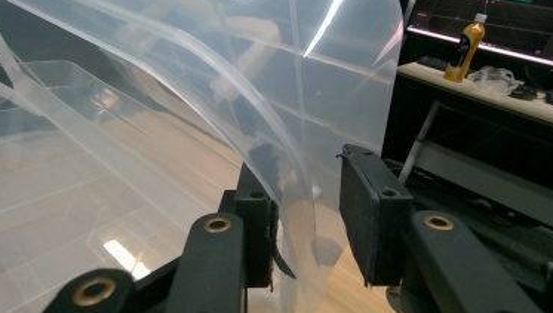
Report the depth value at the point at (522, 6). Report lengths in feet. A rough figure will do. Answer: The estimated depth of the point at (522, 6) from the camera is 4 ft.
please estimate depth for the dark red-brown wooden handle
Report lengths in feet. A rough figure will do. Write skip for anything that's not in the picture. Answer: skip
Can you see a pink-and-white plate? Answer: nope
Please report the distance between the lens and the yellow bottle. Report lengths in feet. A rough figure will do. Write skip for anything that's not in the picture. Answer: Looking through the camera, the yellow bottle is about 4 ft away.
